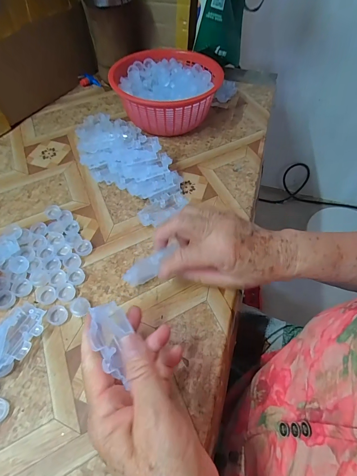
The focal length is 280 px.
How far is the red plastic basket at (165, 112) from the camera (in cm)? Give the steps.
Opposite edges: (107, 78), (224, 78)
Actual size ≈ 21.5 cm
Apparent size = 224 - 107 = 117 px
Depth = focal length * actual size / apparent size = 280 * 21.5 / 117 = 51.5 cm
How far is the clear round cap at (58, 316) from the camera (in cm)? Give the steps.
Opposite edges: (46, 315), (68, 315)
Actual size ≈ 2.4 cm
Apparent size = 68 - 46 = 22 px
Depth = focal length * actual size / apparent size = 280 * 2.4 / 22 = 30.5 cm
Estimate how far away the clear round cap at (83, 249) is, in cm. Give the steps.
Opposite edges: (90, 241), (78, 254)
Actual size ≈ 2.3 cm
Apparent size = sqrt((90 - 78)^2 + (254 - 241)^2) = 18 px
Depth = focal length * actual size / apparent size = 280 * 2.3 / 18 = 35.8 cm
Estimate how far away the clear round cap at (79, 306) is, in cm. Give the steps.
Opposite edges: (69, 307), (90, 307)
Actual size ≈ 2.4 cm
Apparent size = 90 - 69 = 21 px
Depth = focal length * actual size / apparent size = 280 * 2.4 / 21 = 32.0 cm
